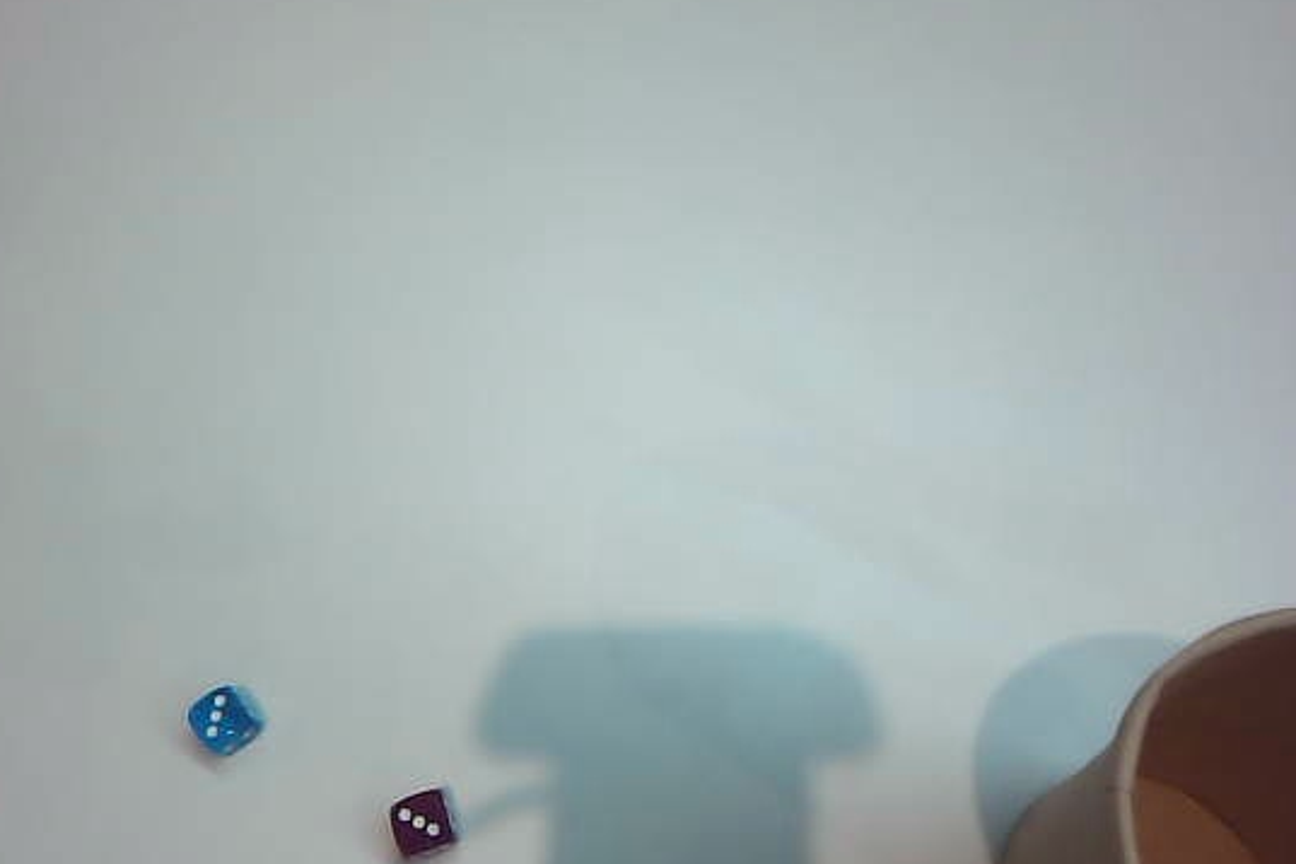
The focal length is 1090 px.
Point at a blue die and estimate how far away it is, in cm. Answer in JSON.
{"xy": [225, 715], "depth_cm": 24.8}
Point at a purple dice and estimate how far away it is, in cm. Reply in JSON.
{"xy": [425, 816], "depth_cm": 23.5}
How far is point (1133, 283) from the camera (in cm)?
28.6
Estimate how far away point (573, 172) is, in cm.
31.3
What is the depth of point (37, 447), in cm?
29.1
